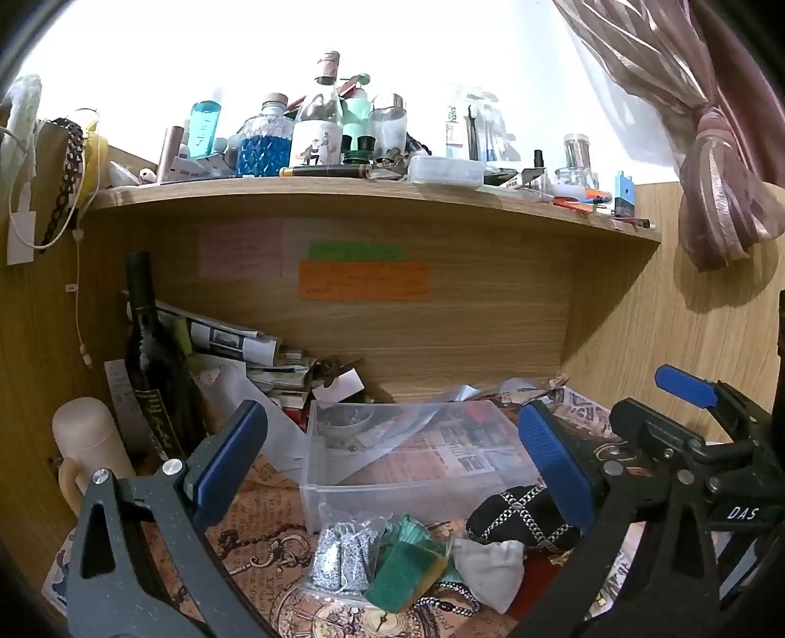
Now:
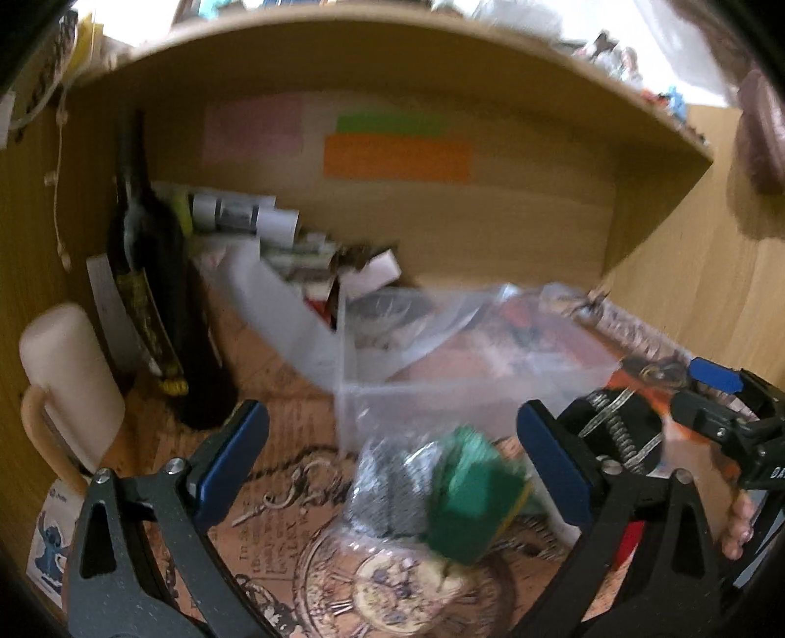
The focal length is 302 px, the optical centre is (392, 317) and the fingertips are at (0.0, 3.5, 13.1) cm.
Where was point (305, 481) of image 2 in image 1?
[282, 549]
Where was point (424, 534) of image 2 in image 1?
[365, 591]
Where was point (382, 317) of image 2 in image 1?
[349, 423]
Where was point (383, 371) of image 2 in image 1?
[349, 468]
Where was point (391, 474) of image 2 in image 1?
[340, 547]
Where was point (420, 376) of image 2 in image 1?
[380, 471]
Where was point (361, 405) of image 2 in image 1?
[321, 498]
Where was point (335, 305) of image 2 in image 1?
[308, 414]
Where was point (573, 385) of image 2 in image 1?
[517, 475]
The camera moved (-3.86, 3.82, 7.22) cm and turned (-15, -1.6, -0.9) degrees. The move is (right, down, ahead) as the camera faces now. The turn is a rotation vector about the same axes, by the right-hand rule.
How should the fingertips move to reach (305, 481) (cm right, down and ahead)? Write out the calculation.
In image 1: (282, 549)
Lens distortion: too large to triangulate
Depth by eye: about 19.6 cm
Right of the camera: about -6.5 cm
Down from the camera: about 12.3 cm
From the fingertips = (right, down, depth) - fingertips = (-6.5, 12.3, 19.6) - (0.0, 3.5, 13.1) = (-6.5, 8.8, 6.5) cm
Between the fingers? no
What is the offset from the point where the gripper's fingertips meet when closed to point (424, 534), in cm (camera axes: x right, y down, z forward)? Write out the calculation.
In image 1: (365, 591)
Lens distortion: too large to triangulate
Depth by eye: about 14.5 cm
Right of the camera: about 1.9 cm
Down from the camera: about 12.9 cm
From the fingertips = (right, down, depth) - fingertips = (1.9, 12.9, 14.5) - (0.0, 3.5, 13.1) = (1.9, 9.4, 1.4) cm
Between the fingers? no
